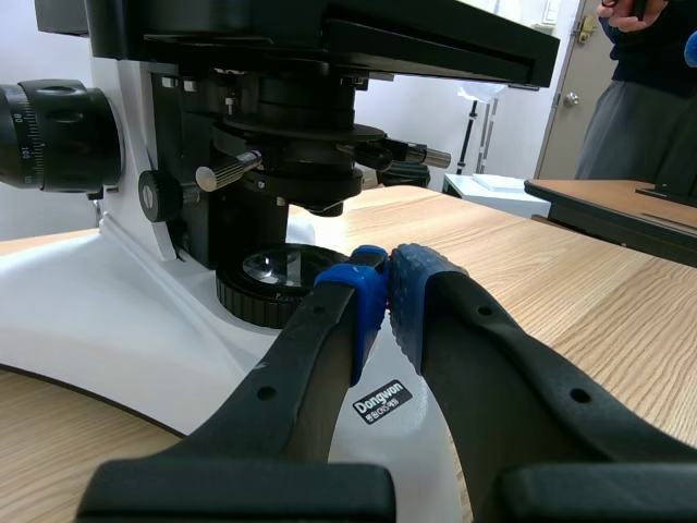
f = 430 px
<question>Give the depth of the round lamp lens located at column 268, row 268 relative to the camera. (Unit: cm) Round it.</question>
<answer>I'd say 18 cm.</answer>
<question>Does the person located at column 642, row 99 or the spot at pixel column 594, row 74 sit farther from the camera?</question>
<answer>The spot at pixel column 594, row 74 is farther.</answer>
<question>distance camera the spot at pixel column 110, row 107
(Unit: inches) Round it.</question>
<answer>About 8 in.</answer>
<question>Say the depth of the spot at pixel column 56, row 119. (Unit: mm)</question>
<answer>About 192 mm from the camera.</answer>
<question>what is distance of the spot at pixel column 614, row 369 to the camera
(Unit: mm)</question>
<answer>Roughly 296 mm.</answer>
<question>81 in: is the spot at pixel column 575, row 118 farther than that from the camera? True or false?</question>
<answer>True</answer>
